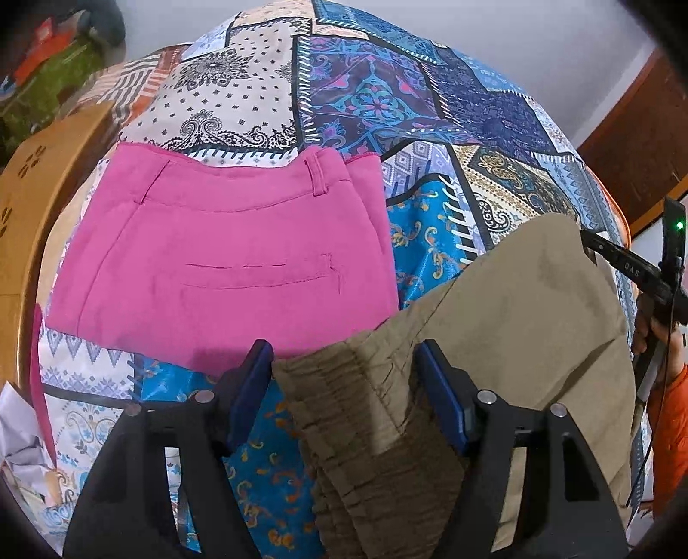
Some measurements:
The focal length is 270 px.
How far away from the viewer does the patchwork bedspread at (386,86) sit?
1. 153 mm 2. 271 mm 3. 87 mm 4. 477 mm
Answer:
2
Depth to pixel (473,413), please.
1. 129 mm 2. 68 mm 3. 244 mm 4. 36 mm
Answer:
2
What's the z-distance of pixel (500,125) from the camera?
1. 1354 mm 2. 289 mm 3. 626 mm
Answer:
2
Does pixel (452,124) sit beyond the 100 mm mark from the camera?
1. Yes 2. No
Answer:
1
